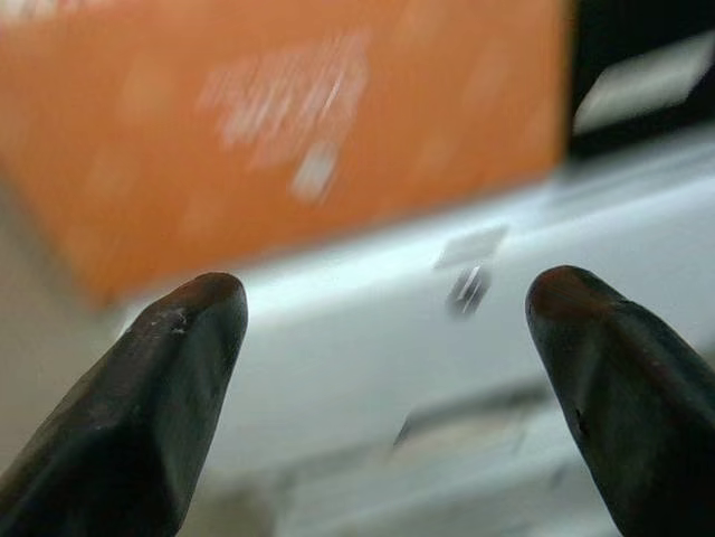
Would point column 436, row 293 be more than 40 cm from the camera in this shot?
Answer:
no
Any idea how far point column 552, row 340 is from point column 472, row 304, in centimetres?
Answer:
about 20 cm
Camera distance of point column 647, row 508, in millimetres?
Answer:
about 63 mm
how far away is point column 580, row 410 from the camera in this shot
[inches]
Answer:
about 3 in
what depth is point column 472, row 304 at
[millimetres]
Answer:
about 282 mm
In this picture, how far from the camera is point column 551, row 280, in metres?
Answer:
about 0.10 m
